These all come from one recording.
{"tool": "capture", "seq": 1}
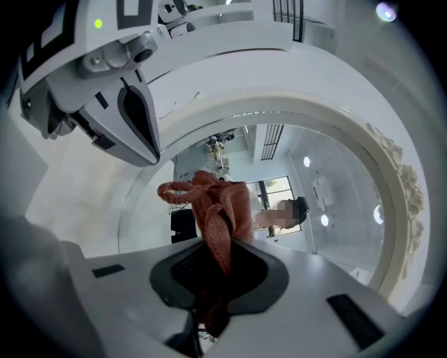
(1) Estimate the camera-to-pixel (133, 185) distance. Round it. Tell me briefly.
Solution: Estimated at 7 in.
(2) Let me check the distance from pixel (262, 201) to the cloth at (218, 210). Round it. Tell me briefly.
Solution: They're about 251 in apart.
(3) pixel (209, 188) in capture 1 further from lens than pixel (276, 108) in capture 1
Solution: nope
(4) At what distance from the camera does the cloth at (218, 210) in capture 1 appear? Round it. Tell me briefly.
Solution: Somewhere near 4 in.
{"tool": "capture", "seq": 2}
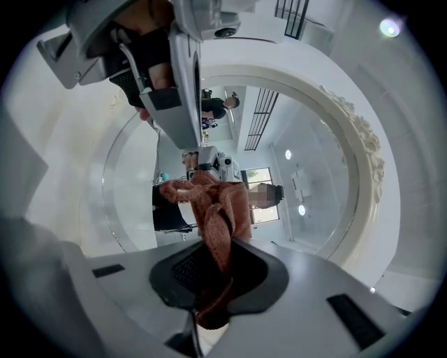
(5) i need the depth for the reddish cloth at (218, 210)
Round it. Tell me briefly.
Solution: I'd say 4 in.
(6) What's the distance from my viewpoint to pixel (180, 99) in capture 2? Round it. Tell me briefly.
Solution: I'd estimate 2 in.
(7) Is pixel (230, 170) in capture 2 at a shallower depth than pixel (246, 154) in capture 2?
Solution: yep
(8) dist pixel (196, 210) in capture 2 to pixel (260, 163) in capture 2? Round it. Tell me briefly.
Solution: Best guess: 261 in.
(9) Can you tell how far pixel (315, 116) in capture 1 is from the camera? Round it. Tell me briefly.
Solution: That's 6 in.
